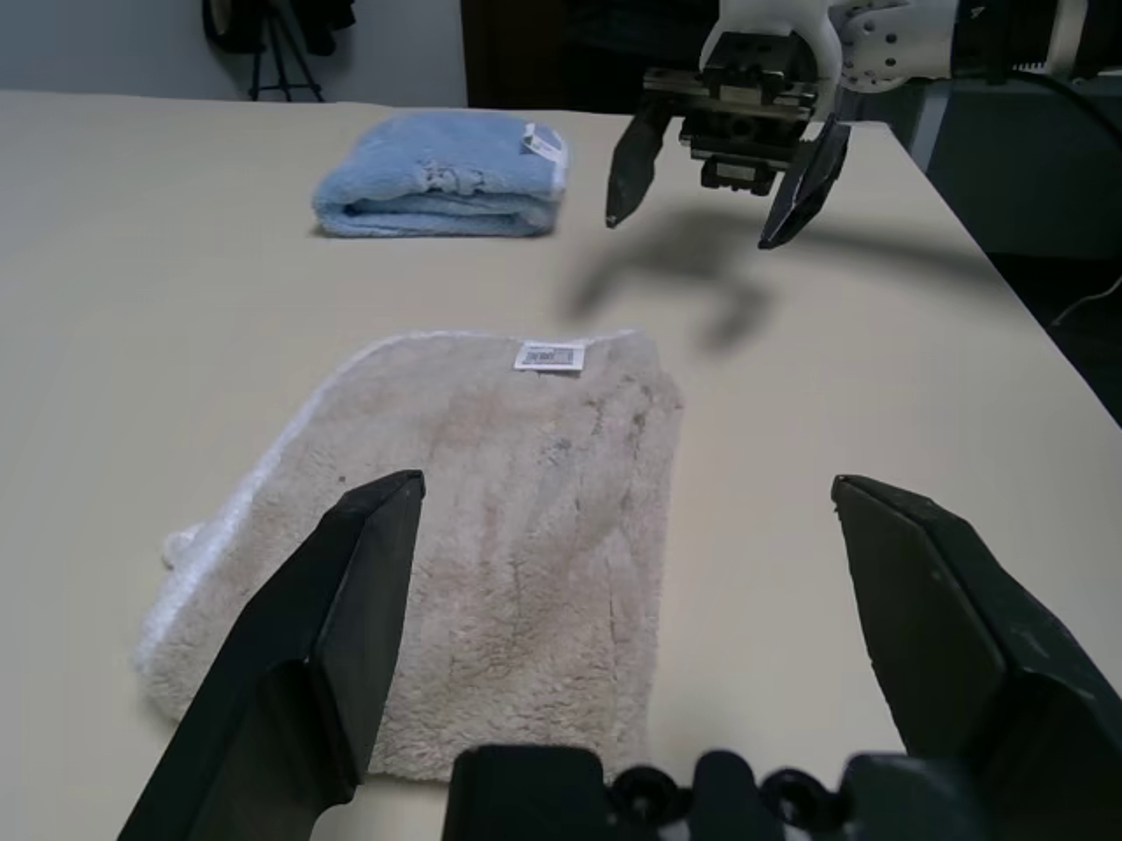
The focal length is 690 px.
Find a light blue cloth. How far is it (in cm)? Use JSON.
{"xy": [442, 174], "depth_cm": 42.7}
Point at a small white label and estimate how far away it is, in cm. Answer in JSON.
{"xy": [535, 358], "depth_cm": 25.9}
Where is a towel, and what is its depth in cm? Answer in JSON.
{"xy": [532, 614], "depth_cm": 18.0}
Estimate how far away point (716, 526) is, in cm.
23.8
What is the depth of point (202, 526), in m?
0.233
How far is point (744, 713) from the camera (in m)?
0.183
